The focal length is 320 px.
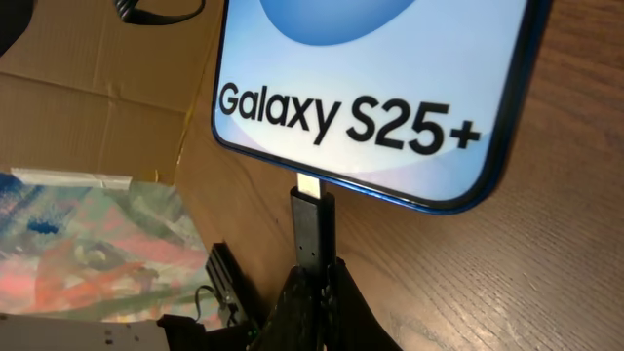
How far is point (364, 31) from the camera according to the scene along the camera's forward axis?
69 millimetres

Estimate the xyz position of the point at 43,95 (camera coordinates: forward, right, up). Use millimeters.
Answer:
(641, -544, 162)

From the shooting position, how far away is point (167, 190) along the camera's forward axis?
0.894 meters

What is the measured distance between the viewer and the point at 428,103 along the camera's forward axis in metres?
0.062

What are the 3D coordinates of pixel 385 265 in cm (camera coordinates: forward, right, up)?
(32.8, 7.9, -9.5)

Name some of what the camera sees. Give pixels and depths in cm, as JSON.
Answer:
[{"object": "charger", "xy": [312, 234], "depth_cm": 8.5}]

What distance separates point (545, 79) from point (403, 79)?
0.788 feet

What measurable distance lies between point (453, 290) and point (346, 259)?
12.6 centimetres

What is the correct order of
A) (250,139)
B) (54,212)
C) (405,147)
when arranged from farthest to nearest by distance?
(54,212) > (250,139) > (405,147)

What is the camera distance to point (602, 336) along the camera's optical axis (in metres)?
0.199

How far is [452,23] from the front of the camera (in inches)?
2.36

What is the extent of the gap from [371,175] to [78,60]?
2.610 ft

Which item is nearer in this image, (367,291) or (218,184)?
(367,291)

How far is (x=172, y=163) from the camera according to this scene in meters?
0.861

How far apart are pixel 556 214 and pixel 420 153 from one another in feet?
0.738

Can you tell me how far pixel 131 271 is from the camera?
95.9cm

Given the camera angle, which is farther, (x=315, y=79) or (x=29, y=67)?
(x=29, y=67)

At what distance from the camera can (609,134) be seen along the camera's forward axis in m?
0.207
